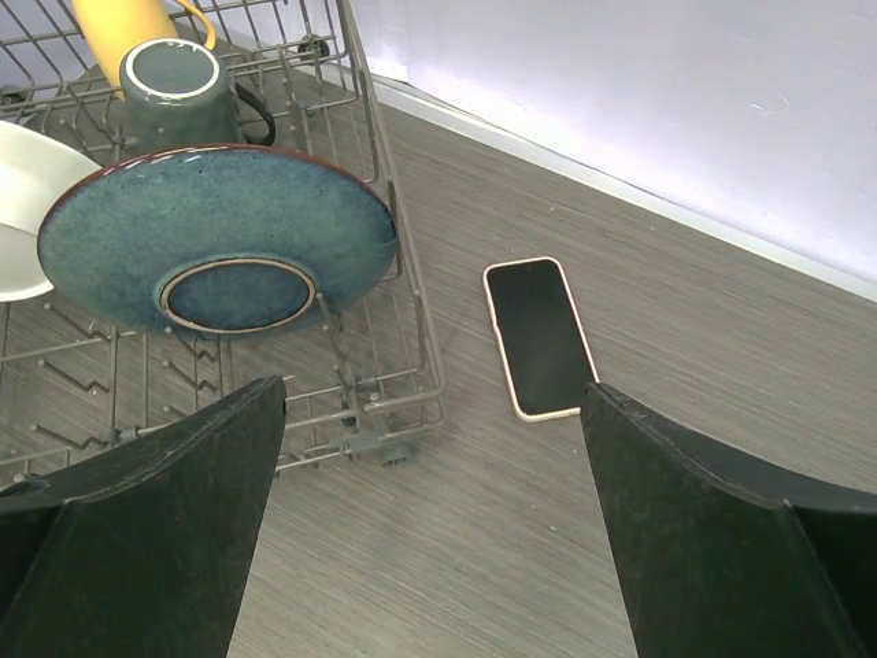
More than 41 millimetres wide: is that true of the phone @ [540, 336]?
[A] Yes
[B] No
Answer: A
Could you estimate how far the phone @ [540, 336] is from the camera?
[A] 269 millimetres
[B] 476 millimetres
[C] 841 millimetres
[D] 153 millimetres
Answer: B
